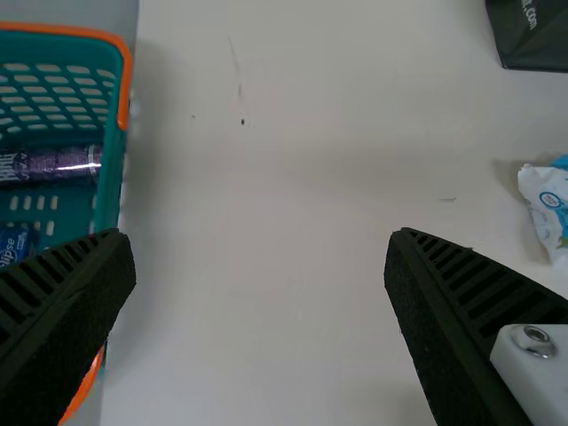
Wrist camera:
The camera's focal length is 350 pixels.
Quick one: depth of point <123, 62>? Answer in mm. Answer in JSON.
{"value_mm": 339}
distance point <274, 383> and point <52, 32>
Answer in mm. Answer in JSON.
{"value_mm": 421}
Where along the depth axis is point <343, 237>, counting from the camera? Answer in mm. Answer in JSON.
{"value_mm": 375}
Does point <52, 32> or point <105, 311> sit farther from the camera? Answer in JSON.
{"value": "point <52, 32>"}
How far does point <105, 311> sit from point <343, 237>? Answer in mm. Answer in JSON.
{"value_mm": 302}
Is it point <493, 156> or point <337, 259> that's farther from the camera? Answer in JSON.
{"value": "point <493, 156>"}
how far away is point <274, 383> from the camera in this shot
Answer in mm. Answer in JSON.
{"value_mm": 326}
